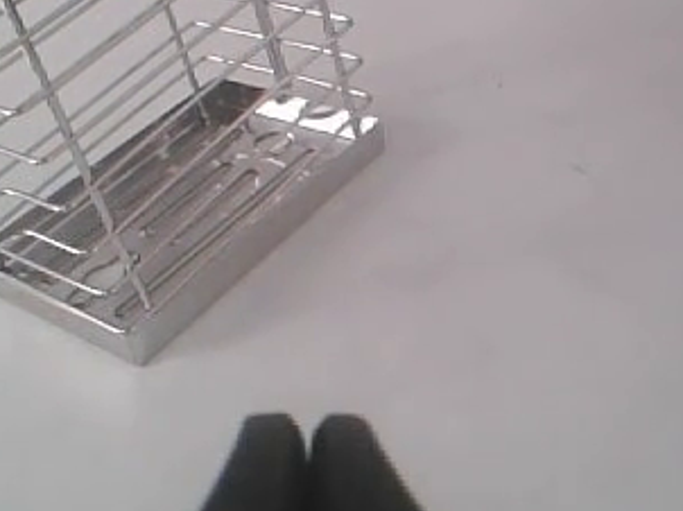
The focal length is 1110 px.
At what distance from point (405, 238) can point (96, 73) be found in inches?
10.11

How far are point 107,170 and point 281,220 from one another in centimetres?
9.3

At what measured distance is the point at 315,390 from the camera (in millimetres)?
388

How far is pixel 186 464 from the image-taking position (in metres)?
0.369

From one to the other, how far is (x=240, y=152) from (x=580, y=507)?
0.238 m

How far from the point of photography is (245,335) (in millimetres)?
417

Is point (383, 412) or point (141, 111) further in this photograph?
point (141, 111)

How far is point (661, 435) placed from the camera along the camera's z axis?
0.350m

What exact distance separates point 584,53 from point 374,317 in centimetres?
20.7

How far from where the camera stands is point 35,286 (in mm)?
452

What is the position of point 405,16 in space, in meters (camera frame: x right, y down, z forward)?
(0.036, -0.132, 0.611)

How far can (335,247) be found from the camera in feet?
1.485

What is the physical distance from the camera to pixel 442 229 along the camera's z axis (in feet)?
1.480

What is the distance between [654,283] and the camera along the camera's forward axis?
15.98 inches

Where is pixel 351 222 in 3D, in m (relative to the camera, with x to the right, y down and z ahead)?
(0.004, -0.014, 0.463)

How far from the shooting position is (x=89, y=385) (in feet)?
1.340

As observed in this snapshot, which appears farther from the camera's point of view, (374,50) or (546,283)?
(374,50)

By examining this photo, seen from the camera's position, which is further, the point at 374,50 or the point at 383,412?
the point at 374,50

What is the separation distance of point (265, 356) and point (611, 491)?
5.17 inches

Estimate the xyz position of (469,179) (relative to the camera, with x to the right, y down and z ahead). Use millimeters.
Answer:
(54, -32, 475)

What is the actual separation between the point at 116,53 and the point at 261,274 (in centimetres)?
24.8
